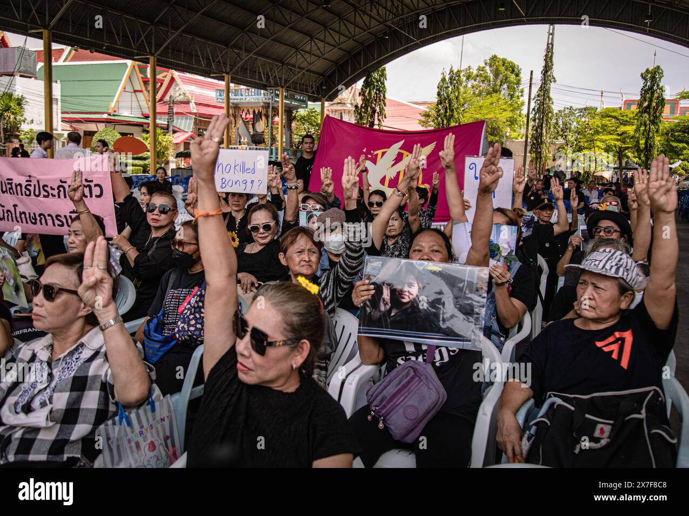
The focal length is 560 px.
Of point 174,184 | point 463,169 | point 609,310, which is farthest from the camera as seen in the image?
point 174,184

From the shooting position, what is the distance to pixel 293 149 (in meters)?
30.2

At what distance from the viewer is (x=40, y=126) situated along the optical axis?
34.8 m

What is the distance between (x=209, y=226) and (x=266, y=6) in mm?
18465

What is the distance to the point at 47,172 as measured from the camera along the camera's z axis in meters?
4.69

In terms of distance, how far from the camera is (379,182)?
800cm

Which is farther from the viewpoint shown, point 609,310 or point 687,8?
point 687,8

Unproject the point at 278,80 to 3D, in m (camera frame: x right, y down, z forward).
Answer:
(-2.82, -7.59, 23.74)

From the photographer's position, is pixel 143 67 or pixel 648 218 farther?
pixel 143 67

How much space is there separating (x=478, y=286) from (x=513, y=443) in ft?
2.31

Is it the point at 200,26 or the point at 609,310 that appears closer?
the point at 609,310

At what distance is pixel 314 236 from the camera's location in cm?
359

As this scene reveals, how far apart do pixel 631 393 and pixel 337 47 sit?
73.4 feet

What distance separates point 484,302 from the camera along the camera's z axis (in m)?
2.55

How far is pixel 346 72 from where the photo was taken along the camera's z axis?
987 inches

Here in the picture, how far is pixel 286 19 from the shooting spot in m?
19.4

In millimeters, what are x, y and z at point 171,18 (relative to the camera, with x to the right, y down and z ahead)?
(-5362, -7447, 17201)

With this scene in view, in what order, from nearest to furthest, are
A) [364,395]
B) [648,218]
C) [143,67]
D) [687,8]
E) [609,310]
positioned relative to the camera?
[609,310] < [364,395] < [648,218] < [687,8] < [143,67]

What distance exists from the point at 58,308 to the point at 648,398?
2440mm

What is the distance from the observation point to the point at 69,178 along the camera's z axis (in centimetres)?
467

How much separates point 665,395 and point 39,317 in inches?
109

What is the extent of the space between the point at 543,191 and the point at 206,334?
439 inches

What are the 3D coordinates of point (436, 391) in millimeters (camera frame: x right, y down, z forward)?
(433, 628, 2621)
